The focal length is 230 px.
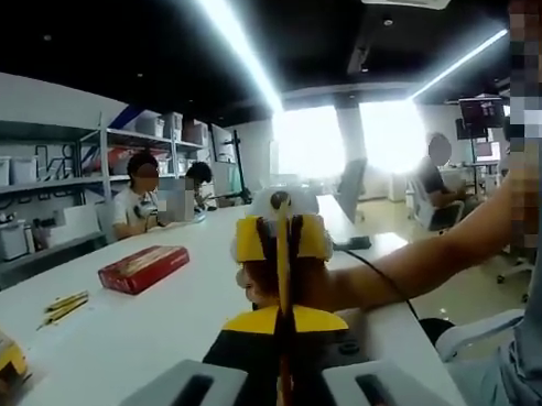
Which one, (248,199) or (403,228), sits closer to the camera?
(248,199)

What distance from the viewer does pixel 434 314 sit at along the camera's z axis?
1.145 meters

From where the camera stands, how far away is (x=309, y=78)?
414.7 centimetres

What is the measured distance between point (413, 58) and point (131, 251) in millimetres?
4697

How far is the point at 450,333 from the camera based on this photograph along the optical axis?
322mm

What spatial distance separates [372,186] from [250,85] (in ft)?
10.761

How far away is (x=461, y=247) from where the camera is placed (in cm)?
28.8

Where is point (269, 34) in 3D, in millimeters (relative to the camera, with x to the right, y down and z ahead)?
(-83, -2309, 2590)

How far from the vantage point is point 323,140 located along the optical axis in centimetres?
469.3

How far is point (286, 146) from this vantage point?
15.911 feet

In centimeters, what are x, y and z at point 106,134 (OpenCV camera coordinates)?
(-184.1, -73.1, 201.3)

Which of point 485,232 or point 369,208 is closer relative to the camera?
point 485,232

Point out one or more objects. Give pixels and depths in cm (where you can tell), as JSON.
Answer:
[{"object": "long white table", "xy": [166, 318], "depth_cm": 34.8}, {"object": "coffee pouch", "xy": [282, 373]}, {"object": "red box", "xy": [142, 269], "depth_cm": 49.0}]

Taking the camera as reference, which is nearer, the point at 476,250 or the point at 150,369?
the point at 150,369

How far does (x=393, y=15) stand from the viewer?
1903mm

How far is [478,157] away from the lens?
1810mm

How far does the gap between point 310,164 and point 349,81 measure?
191.9cm

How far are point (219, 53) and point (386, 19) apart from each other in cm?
229.8
